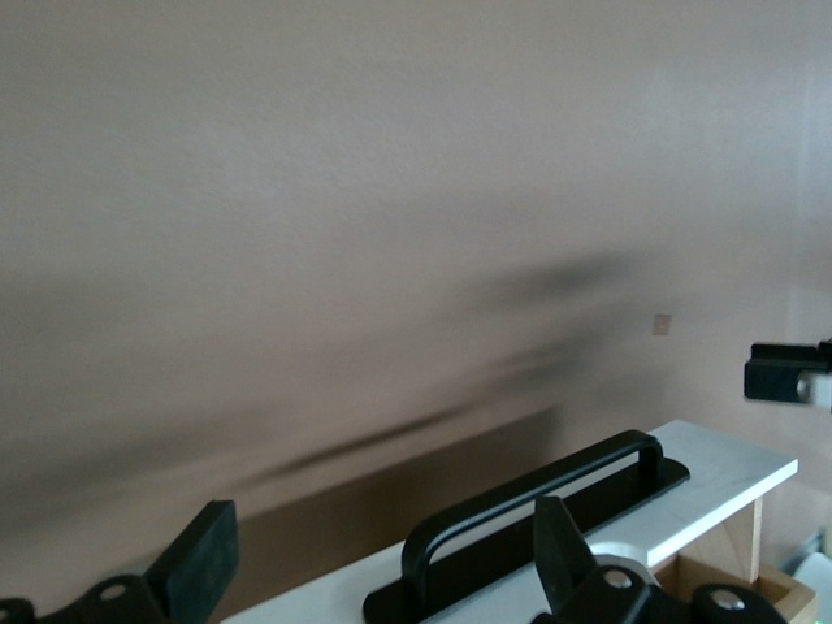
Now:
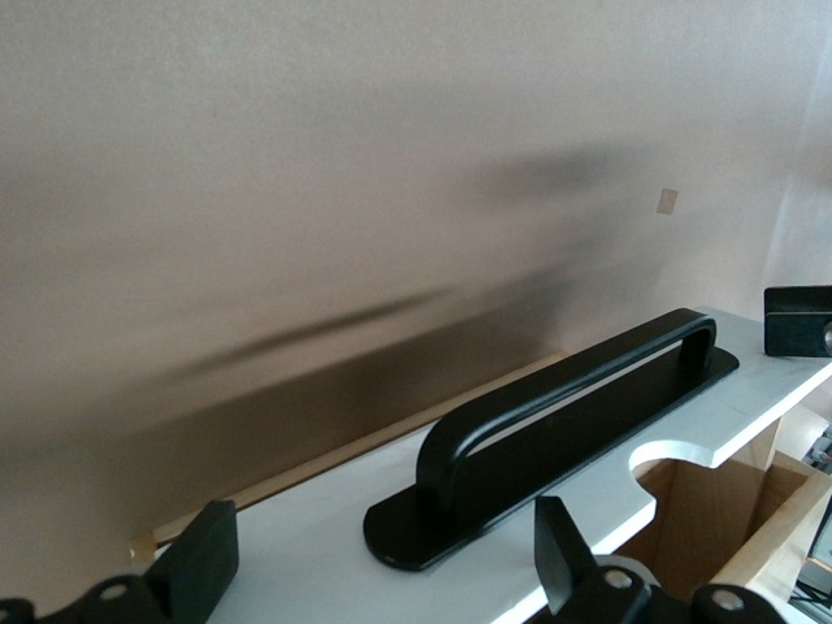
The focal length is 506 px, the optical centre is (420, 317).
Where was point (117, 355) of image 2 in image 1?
[191, 474]
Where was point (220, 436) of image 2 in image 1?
[265, 540]
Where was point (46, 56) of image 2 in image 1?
[164, 273]
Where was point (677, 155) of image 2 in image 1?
[665, 283]
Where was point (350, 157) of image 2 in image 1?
[370, 316]
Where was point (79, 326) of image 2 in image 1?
[167, 453]
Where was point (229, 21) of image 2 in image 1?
[282, 234]
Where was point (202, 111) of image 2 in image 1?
[261, 294]
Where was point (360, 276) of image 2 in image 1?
[380, 405]
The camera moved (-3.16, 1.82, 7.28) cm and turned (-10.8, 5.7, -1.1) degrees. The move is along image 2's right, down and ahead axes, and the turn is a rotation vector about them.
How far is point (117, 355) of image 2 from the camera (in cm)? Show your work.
Same point in image 1: (191, 474)
Lens distortion: small
Corrected for the turn = (191, 474) rotated by (10.8, -5.7, 1.1) degrees = (136, 374)
Parallax in x = 136 − 117 = 19 px
Pixels from centre = 136 − 420 = -284 px
Depth = (focal length × move right − pixels from centre × move ahead) / parallax = (506 × (-3.16) − (-284) × 7.28) / 19 = (-1598.96 − (-2067.52)) / 19 = 468.56 / 19 = 24.7 cm
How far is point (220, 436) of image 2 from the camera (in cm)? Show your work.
Same point in image 1: (265, 540)
Lens distortion: small
Corrected for the turn = (265, 540) rotated by (10.8, -5.7, 1.1) degrees = (216, 436)
Parallax in x = 216 − 220 = -4 px, too small to triangulate
Depth ≈ 28.3 cm
